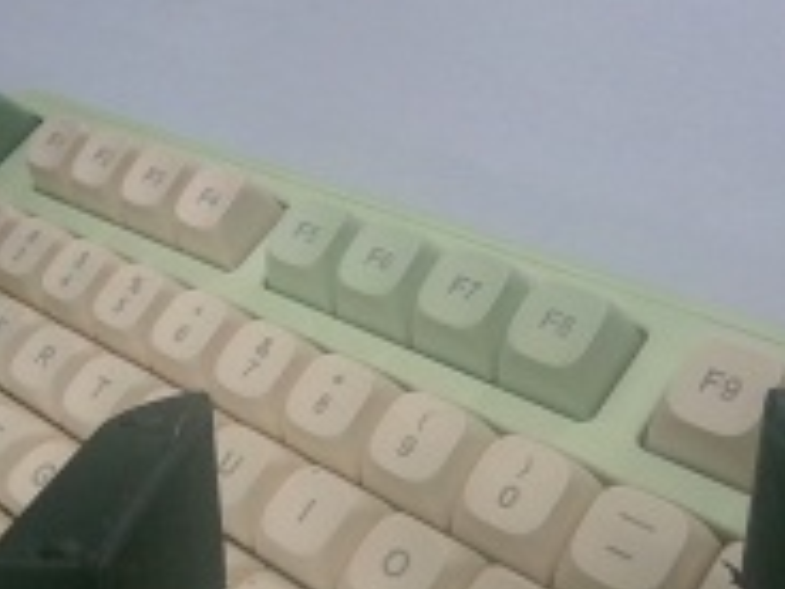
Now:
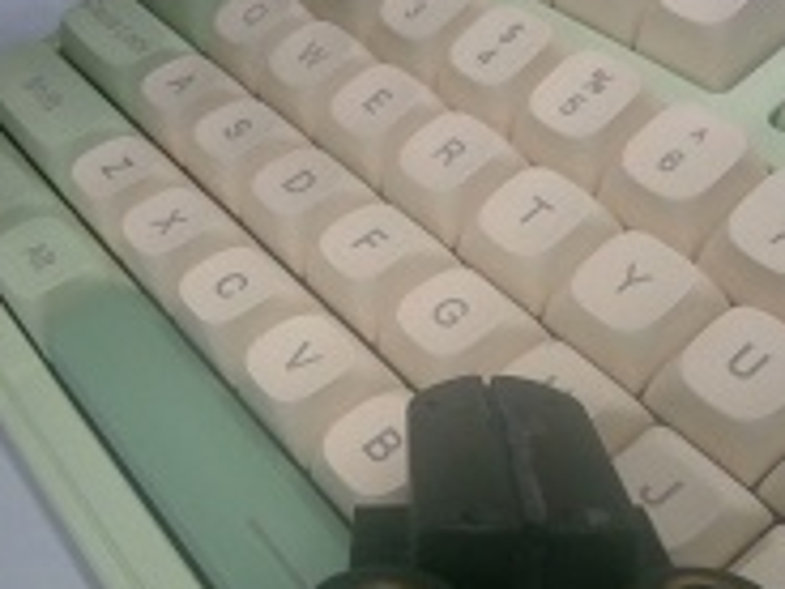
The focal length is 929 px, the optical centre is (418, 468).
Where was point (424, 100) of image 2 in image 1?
[31, 319]
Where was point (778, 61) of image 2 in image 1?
[268, 241]
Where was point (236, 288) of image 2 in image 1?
out of view
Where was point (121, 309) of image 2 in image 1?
out of view
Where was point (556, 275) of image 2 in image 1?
hidden
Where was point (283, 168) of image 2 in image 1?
out of view
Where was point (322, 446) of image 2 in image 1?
out of view
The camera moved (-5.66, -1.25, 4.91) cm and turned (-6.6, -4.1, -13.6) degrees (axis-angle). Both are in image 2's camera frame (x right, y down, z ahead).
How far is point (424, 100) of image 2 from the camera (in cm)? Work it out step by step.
Same point in image 1: (31, 319)
Lens distortion: small
With the camera's turn undone = (31, 319) rotated by (6.6, 4.1, 13.6) degrees = (154, 132)
Disparity in x = 154 - 424 = -270 px
Pixels from centre = 154 - 418 = -264 px
Depth = (focal length * move right - pixels from centre * move ahead) / disparity = (929 * (-5.66) - (-264) * 4.91) / (-270) = (-5258.14 - (-1296.24)) / (-270) = -3961.9 / (-270) = 14.7 cm
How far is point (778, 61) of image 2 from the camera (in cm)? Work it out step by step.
Same point in image 1: (268, 241)
Lens distortion: small
With the camera's turn undone = (268, 241) rotated by (6.6, 4.1, 13.6) degrees = (403, 104)
Disparity in x = 403 - 778 = -375 px
Pixels from centre = 403 - 418 = -15 px
Depth = (focal length * move right - pixels from centre * move ahead) / disparity = (929 * (-5.66) - (-15) * 4.91) / (-375) = (-5258.14 - (-73.65)) / (-375) = -5184.49 / (-375) = 13.8 cm
